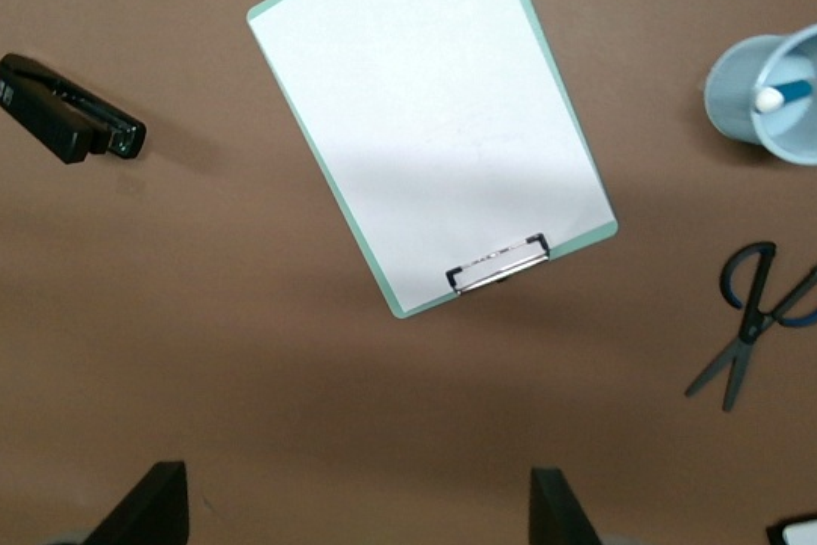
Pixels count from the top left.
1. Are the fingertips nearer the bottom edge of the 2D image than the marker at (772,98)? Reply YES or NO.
YES.
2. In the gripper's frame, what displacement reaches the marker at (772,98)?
24.4 centimetres right, 14.2 centimetres up, 21.3 centimetres forward.
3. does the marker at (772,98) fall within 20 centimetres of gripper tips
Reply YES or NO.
NO.
